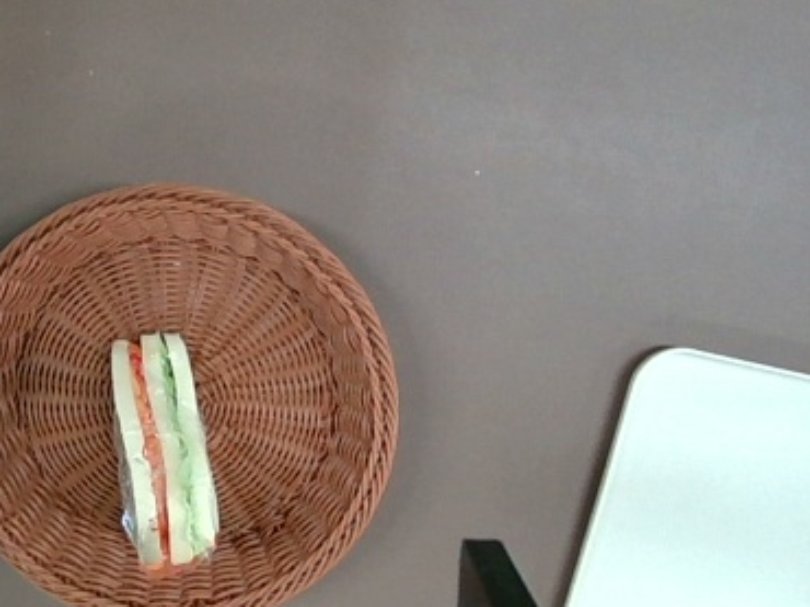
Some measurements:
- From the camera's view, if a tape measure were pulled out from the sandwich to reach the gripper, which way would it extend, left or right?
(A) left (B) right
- (B)
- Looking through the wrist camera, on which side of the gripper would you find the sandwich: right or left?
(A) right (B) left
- (B)
